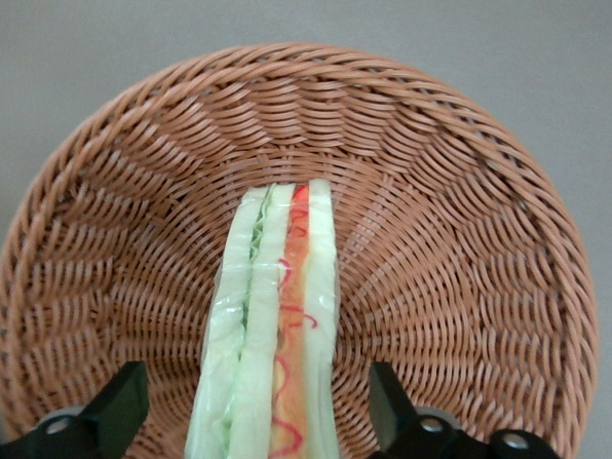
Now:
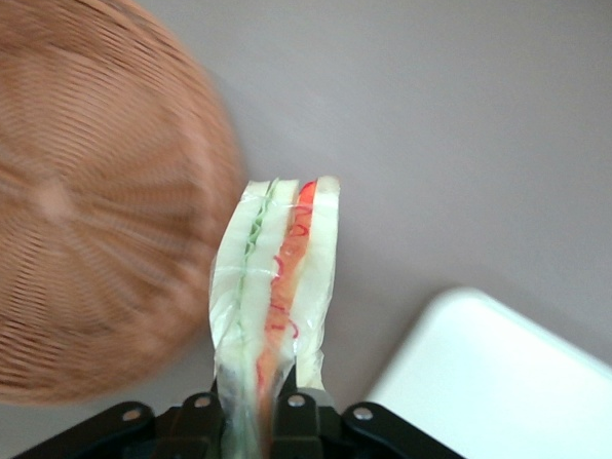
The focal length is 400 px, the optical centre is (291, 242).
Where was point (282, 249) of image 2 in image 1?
moved
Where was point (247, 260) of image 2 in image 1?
moved
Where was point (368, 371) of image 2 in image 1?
out of view
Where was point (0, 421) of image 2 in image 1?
out of view
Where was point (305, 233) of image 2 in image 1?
moved
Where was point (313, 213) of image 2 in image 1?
moved
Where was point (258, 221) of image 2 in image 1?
moved
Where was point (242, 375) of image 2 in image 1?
moved
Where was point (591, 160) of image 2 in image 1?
out of view
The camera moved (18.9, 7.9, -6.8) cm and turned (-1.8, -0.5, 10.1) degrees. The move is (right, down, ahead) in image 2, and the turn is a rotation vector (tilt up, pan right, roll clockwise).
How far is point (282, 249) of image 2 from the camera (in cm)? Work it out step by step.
In image 1: it moved, so can't triangulate
Estimated depth ≈ 15.8 cm
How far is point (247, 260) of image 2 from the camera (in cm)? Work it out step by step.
In image 1: it moved, so can't triangulate
Estimated depth ≈ 15.6 cm
